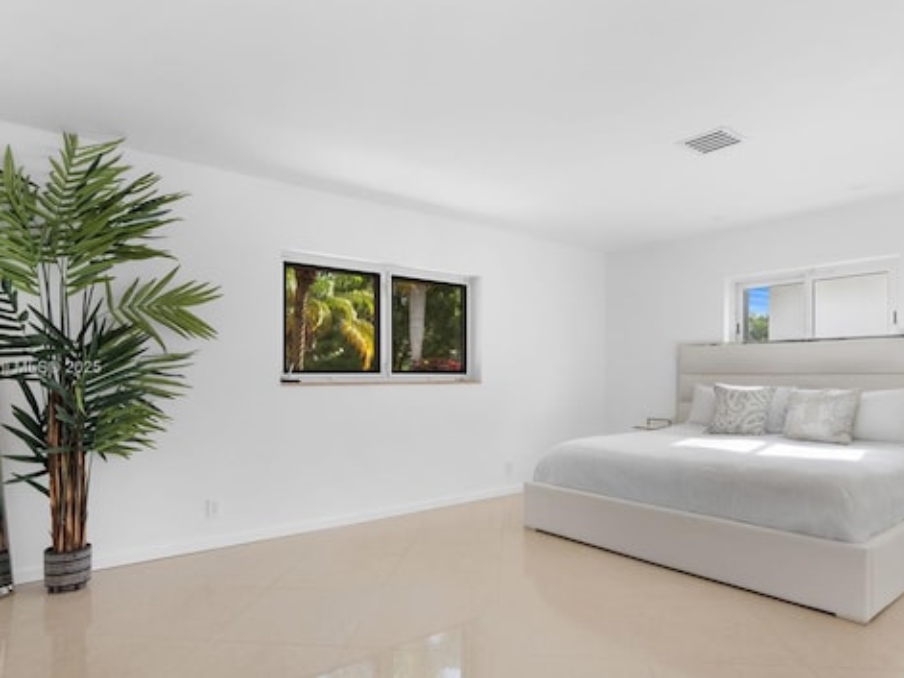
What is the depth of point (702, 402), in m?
4.734
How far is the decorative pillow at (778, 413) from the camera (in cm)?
429.7
